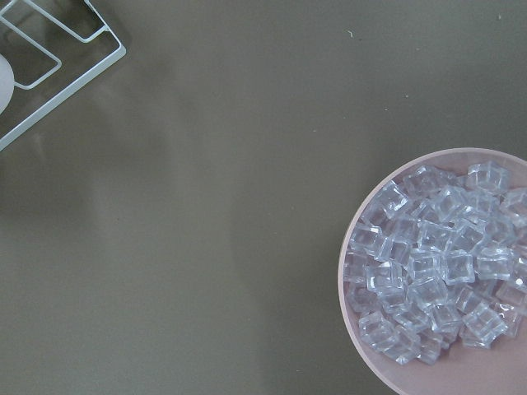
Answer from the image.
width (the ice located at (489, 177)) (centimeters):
3
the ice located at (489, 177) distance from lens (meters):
0.31
